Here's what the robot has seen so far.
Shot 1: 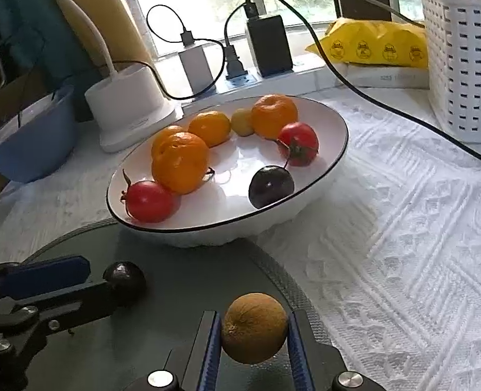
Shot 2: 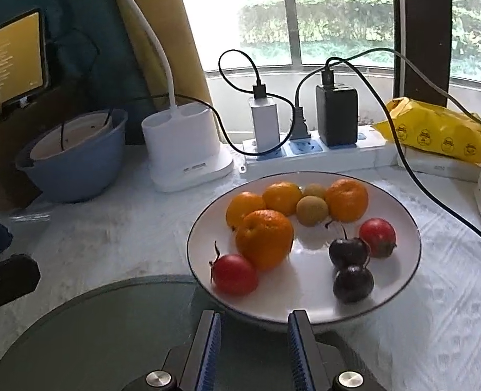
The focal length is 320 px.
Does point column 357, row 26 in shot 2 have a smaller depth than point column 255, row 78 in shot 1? no
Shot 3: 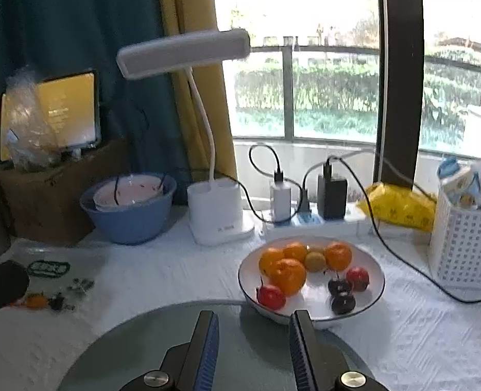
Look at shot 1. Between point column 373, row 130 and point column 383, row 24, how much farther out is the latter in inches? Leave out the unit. 1.5
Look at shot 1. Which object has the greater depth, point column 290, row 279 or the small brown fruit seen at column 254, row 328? point column 290, row 279
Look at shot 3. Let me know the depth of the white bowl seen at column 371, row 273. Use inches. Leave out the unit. 14.3
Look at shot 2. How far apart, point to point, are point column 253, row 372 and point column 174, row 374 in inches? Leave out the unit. 4.5
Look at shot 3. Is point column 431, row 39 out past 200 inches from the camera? no
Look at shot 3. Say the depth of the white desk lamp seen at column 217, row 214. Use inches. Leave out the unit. 20.6
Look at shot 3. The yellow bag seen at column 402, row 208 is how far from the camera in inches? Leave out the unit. 18.0
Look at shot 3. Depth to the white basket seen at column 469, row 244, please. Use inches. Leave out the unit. 12.5
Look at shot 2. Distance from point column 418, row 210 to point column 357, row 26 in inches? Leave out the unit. 64.5
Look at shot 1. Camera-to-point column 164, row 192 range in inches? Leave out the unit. 8.0
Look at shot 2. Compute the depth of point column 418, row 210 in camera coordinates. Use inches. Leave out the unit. 10.7
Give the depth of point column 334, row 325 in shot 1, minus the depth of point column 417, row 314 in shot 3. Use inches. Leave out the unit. -7.1
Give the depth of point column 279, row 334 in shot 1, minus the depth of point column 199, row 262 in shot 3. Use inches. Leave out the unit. -13.7
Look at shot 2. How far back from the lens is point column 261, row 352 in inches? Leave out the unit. 7.2
